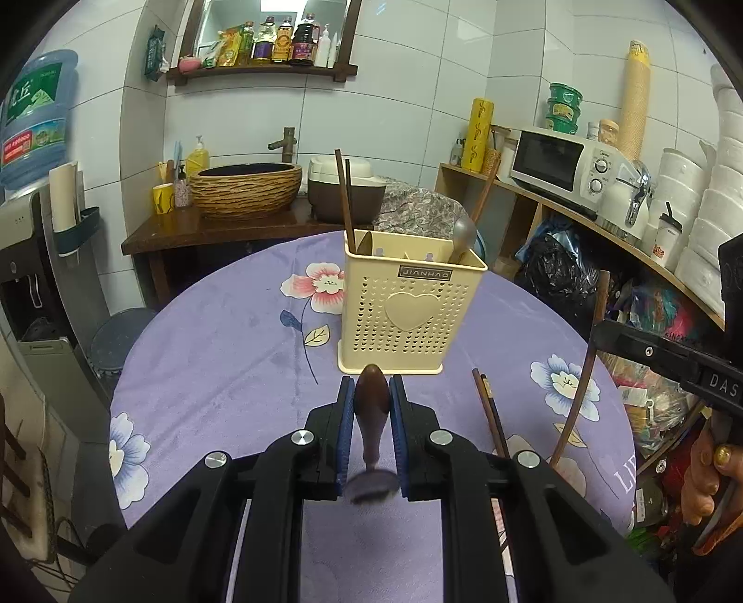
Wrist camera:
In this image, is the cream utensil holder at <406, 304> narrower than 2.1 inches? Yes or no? no
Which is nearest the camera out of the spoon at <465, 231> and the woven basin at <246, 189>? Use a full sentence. Of the two, the spoon at <465, 231> and the woven basin at <246, 189>, the one nearest the camera is the spoon.
